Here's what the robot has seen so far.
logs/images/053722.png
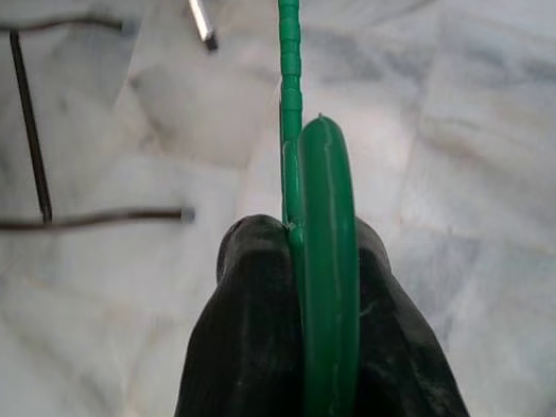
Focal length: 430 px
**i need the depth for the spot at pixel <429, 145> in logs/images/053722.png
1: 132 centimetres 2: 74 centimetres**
2

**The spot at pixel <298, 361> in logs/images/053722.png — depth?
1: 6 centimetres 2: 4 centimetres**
1

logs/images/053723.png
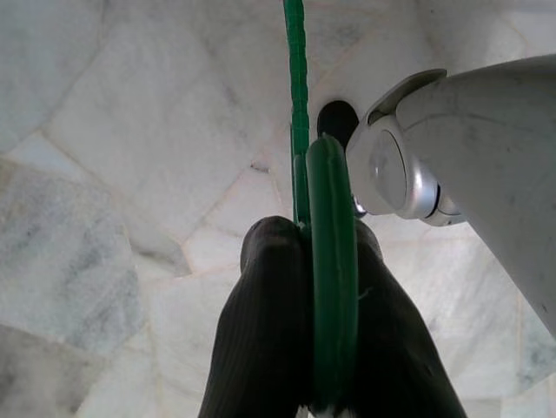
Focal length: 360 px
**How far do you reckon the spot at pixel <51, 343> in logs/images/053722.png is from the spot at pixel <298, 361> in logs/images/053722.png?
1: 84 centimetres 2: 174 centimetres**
1

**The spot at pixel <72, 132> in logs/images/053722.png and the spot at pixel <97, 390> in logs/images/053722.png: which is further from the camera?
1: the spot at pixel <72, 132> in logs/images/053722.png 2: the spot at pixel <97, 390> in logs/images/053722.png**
1

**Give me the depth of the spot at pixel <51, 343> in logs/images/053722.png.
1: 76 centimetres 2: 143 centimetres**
1

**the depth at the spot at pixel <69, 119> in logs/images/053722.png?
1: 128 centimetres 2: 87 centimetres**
2

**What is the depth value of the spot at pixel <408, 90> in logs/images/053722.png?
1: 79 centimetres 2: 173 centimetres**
1

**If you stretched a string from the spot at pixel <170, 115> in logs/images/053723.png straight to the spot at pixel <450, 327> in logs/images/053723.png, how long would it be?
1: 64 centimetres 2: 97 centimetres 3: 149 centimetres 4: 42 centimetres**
1

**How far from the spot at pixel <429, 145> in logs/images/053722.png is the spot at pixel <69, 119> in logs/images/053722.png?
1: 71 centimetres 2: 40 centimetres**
1

